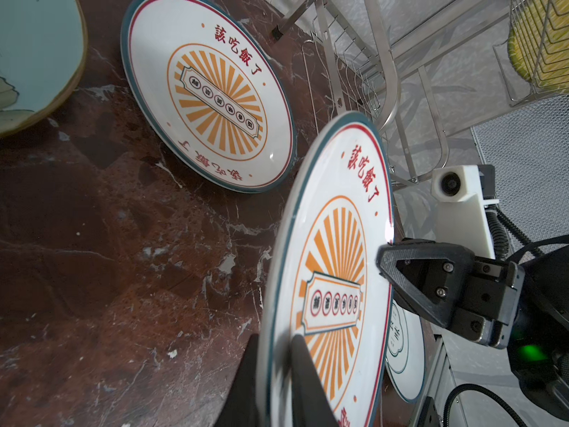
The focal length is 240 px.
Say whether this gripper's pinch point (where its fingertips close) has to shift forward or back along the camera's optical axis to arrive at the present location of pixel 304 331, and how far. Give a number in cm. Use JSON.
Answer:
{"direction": "forward", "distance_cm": 1.7}

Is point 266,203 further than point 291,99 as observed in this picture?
No

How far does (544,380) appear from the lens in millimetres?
223

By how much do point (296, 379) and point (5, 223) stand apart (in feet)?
0.57

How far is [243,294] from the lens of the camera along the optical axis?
233 millimetres

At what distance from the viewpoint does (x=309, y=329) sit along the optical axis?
11.8cm

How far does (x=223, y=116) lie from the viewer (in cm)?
26.1

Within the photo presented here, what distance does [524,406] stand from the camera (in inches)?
22.46

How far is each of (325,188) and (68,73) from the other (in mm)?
174

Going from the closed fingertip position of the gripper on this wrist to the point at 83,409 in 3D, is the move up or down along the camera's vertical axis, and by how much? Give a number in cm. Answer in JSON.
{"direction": "down", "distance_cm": 5.5}

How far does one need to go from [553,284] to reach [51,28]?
16.67 inches

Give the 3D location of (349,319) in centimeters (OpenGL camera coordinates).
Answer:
(4.3, -6.6, -16.1)

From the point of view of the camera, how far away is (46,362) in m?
0.13

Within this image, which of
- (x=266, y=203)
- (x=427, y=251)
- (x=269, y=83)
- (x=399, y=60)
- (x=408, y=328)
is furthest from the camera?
(x=399, y=60)

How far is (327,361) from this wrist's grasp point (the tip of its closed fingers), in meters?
0.06

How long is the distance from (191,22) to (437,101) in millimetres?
628

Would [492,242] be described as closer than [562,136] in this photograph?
Yes

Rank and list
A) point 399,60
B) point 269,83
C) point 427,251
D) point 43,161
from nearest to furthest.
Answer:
point 43,161 < point 427,251 < point 269,83 < point 399,60

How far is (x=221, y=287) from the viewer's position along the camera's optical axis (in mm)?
217

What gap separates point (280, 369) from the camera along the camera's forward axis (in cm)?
7.5

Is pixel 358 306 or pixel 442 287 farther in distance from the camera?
pixel 442 287

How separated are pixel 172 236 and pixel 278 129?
19.1 cm

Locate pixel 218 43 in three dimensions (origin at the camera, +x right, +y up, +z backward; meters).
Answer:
(-0.077, 0.184, -0.276)

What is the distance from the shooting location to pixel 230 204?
0.813ft

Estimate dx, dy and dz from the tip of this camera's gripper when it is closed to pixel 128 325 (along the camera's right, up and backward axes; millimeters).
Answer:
(-104, -21, -67)

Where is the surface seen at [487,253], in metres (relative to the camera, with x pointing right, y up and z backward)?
(0.176, -0.032, -0.211)

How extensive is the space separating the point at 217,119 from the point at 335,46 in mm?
454
